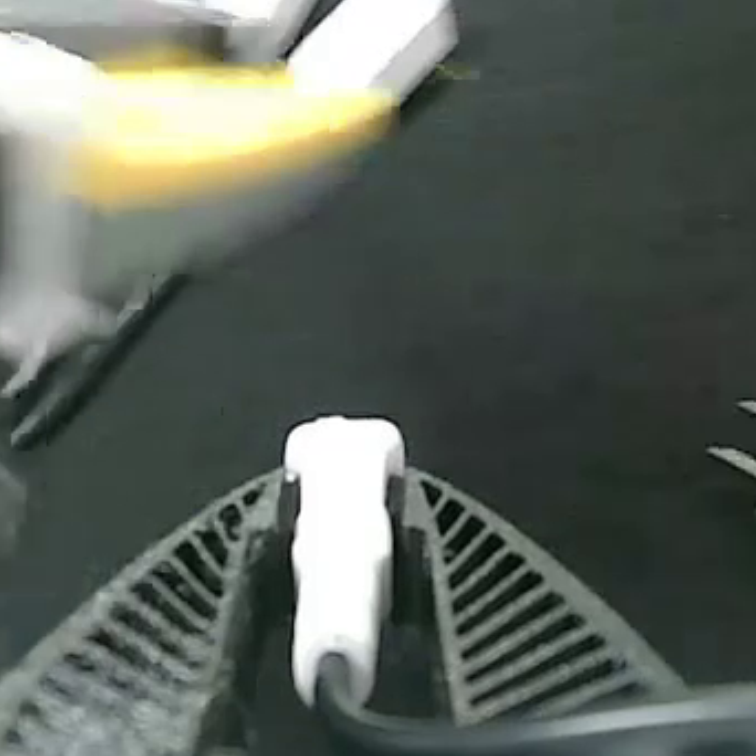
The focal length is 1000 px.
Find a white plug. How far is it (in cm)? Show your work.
Location: (345, 531)
Edge pixels: (290, 562), (392, 562)
Apparent size = 392 − 290 = 102 px
Real size ≈ 1.2 cm
Depth = focal length × real size / apparent size = 1000 × 1.2 / 102 = 11.8 cm
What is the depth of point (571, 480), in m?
0.223
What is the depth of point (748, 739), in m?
0.078
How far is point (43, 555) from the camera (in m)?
0.238
